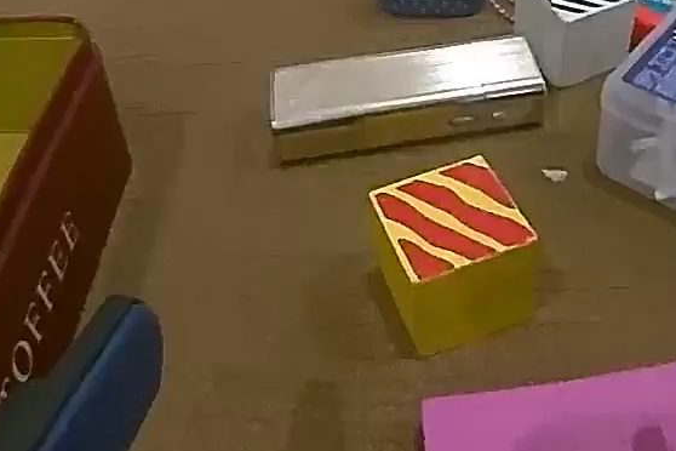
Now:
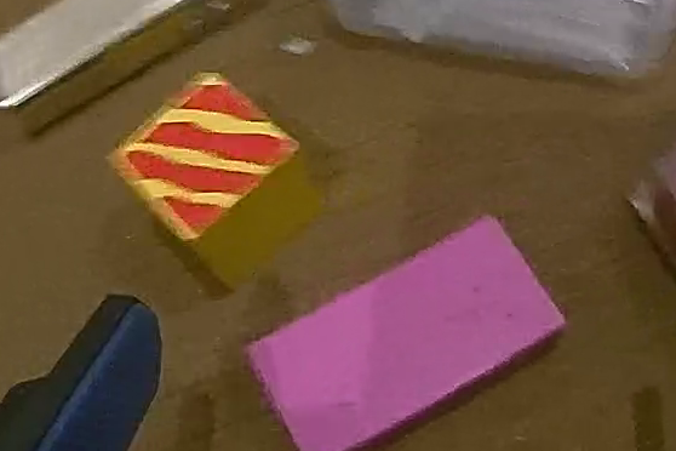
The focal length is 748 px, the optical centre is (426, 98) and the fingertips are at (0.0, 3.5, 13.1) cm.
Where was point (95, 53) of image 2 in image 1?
[370, 112]
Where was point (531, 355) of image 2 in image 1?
out of view
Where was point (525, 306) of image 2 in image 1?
out of view
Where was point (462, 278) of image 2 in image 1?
[640, 407]
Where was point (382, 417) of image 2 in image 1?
out of view
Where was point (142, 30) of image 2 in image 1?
[418, 107]
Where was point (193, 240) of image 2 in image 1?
[410, 289]
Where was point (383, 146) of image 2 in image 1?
[604, 280]
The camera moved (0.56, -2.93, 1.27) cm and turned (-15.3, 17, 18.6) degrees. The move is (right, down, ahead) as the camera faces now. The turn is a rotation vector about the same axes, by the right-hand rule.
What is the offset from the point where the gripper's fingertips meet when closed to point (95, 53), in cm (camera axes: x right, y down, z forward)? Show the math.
Same point in image 1: (370, 112)
Lens distortion: significant, but it mostly cancels in the depth
With the camera's turn undone = (370, 112) rotated by (15.3, -17, -18.6) degrees = (106, -38)
Parallax in y = -38 - 53 = -91 px
Pixels from centre = -38 - 98 = -136 px
Depth = (focal length * move down - pixels from centre * move ahead) / parallax = (748 * (-2.93) - (-136) * 1.27) / (-91) = (-2191.64 - (-172.72)) / (-91) = -2018.92 / (-91) = 22.2 cm
Right of the camera: about -10.6 cm
Down from the camera: about -1.4 cm
Offset = (right, down, depth) - fingertips = (-10.6, -1.4, 22.2) - (0.0, 3.5, 13.1) = (-10.6, -4.9, 9.1) cm
Between the fingers? no
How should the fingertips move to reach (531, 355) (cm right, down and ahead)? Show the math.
Same point in image 1: out of view, so can't triangulate
Estimated depth: about 18.4 cm
Right of the camera: about 2.7 cm
Down from the camera: about 6.6 cm
Offset = (right, down, depth) - fingertips = (2.7, 6.6, 18.4) - (0.0, 3.5, 13.1) = (2.7, 3.1, 5.3) cm
Between the fingers? no
